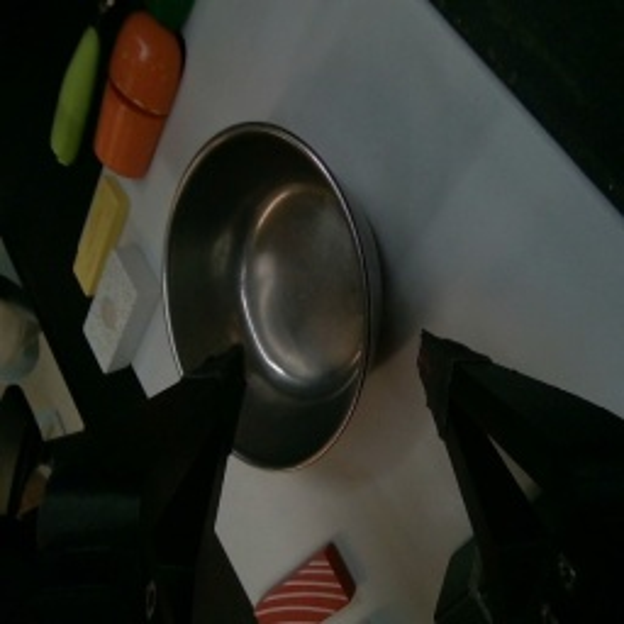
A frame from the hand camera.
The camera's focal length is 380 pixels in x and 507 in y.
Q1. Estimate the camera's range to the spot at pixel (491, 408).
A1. 3.8 in from the camera.

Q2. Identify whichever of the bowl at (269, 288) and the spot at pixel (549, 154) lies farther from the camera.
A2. I'd go with the bowl at (269, 288).

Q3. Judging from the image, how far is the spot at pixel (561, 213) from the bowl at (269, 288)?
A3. I get 5.5 in.

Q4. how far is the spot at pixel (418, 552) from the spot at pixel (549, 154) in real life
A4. They're about 5.9 in apart.

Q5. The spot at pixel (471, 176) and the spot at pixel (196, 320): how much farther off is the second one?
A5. That's about 1.7 in.

